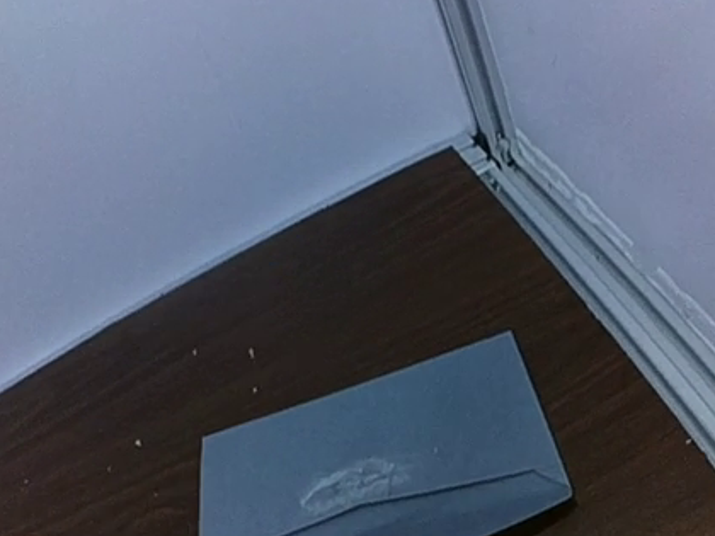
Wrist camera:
Q: What's the distance from my viewpoint to point (240, 313)? Reply in plain English.
A: Somewhere near 0.461 m.
Q: What's the distance from my viewpoint to point (668, 419)? Reply in plain English.
A: Somewhere near 0.262 m.
Q: What's the distance from my viewpoint to point (499, 46)? Reply in plain English.
A: Somewhere near 0.451 m.
Q: What's the distance from my viewpoint to point (41, 461)? Reply in plain English.
A: Somewhere near 0.434 m.
Q: What's the distance from my viewpoint to point (475, 494)? Reply in plain English.
A: Somewhere near 0.275 m.
Q: What's the distance from my viewpoint to point (421, 422)? Reply in plain English.
A: Somewhere near 0.321 m.
